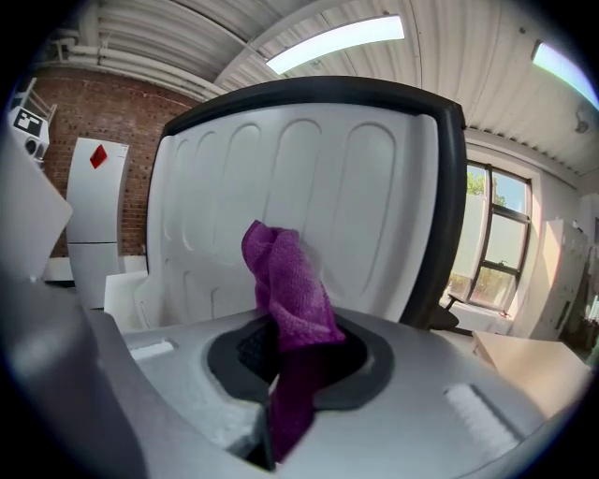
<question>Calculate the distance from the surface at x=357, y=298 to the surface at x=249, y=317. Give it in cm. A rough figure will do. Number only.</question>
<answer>8</answer>
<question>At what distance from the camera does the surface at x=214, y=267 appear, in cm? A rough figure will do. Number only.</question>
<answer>13</answer>
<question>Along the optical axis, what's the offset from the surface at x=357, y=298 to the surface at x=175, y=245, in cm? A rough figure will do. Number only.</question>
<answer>6</answer>
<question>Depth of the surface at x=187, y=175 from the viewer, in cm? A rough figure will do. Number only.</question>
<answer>14</answer>
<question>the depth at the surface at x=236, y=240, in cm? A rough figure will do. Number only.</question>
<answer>12</answer>
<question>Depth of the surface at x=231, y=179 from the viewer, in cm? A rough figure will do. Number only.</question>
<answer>12</answer>
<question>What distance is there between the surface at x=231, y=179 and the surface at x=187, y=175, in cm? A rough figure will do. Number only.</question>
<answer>8</answer>
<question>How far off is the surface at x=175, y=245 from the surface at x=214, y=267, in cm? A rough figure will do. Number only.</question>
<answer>8</answer>
